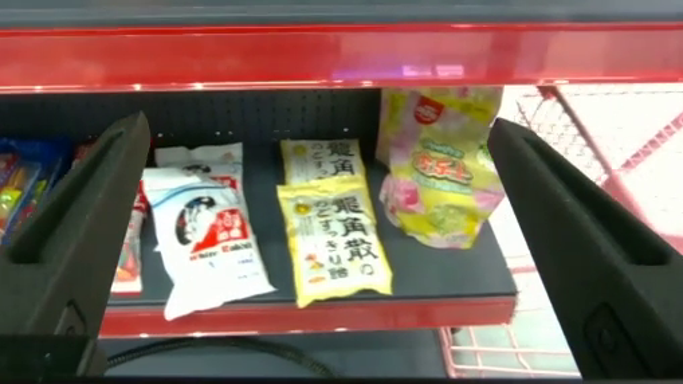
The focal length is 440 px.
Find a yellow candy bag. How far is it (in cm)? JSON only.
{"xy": [341, 267], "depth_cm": 55.1}
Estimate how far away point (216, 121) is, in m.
0.68
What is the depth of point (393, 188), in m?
0.60
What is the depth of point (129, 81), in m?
0.28
